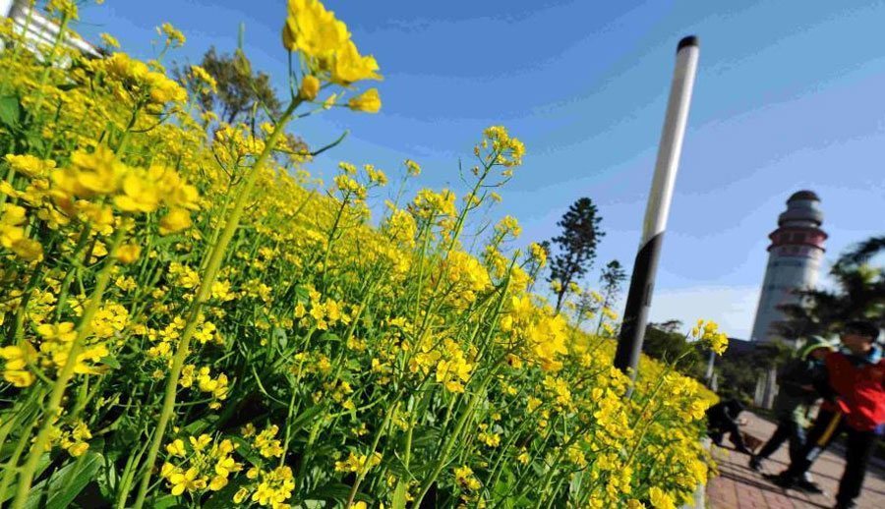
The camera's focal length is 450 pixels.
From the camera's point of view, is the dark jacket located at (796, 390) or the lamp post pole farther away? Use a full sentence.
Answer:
Out of the lamp post pole and the dark jacket located at (796, 390), the one further from the camera is the dark jacket.
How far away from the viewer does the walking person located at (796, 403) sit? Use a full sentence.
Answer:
Measured from the camera, the walking person located at (796, 403) is 4.79 m away.
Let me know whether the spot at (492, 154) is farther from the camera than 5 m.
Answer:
no
